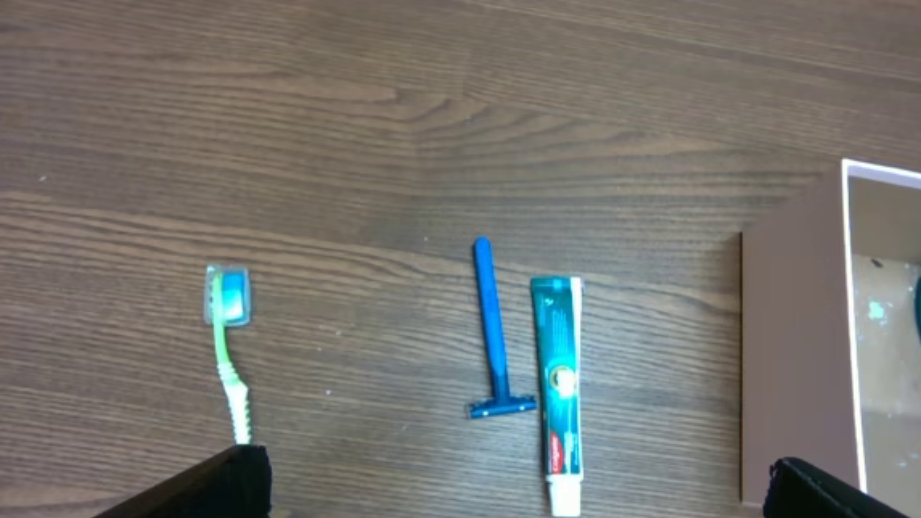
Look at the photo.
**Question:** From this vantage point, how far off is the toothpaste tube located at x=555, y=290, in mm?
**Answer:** 335 mm

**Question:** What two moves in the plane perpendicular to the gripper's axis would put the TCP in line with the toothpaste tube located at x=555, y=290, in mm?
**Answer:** right 25 mm; down 75 mm

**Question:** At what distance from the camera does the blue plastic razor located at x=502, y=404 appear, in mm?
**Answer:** 312 mm

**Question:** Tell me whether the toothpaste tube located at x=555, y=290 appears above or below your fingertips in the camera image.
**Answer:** above

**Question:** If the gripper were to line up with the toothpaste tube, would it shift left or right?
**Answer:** right

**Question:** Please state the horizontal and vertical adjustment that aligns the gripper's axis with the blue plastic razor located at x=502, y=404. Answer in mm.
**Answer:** left 8 mm; down 126 mm

